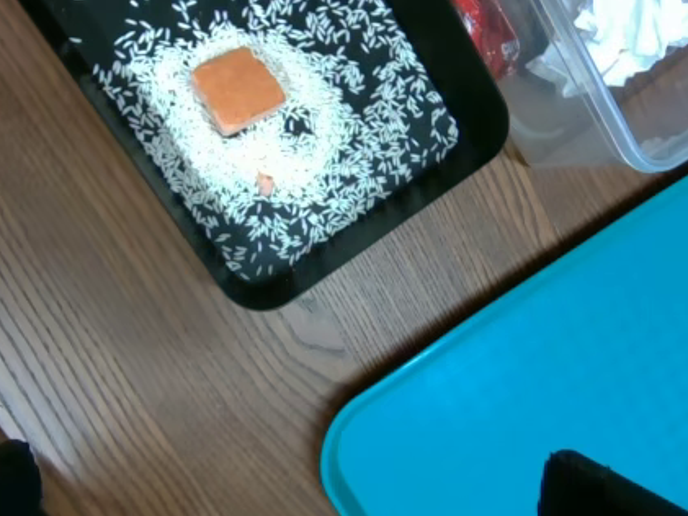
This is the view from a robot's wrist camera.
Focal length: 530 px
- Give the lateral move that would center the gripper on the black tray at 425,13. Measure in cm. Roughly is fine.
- It's 8 centimetres right.
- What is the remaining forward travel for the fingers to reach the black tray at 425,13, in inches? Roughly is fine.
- It's 10 inches.
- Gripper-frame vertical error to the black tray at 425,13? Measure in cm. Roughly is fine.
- Go 8 centimetres up.
